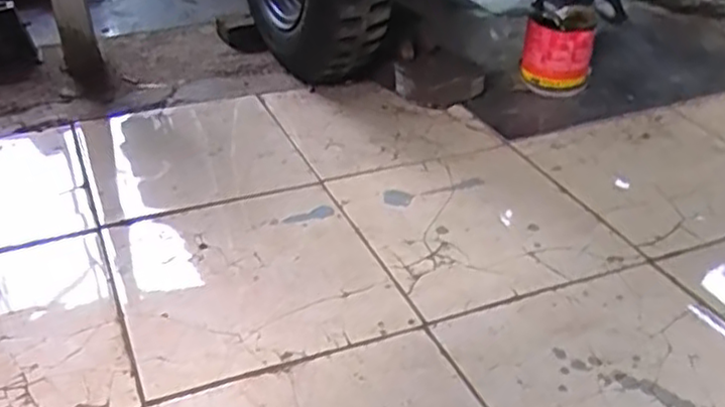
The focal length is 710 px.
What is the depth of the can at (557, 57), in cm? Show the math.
Edges: (565, 9), (565, 97)
Physical size ≈ 19.7 cm
Size in pixels = 97 - 9 = 88 px
Distance = focal length · physical size / size in pixels = 710 · 19.7 / 88 = 158.9 cm
